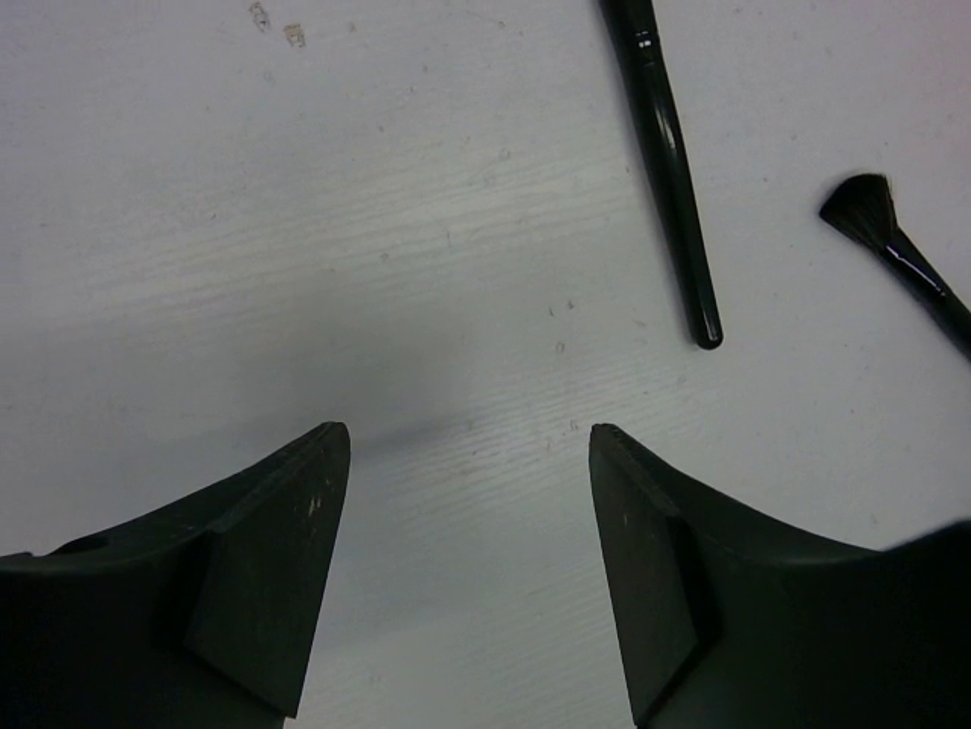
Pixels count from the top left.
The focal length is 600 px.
my fingertips and the black brush handle @ (642, 29): how far apart?
[a] 15.7 cm [b] 7.6 cm [c] 10.9 cm [d] 22.5 cm
a

